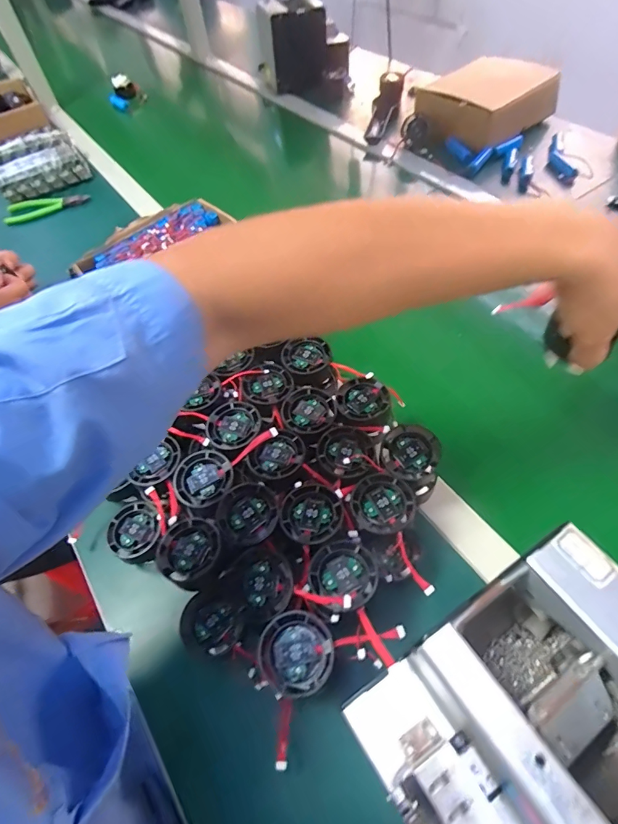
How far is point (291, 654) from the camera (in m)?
0.301
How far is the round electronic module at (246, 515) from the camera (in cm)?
36.8
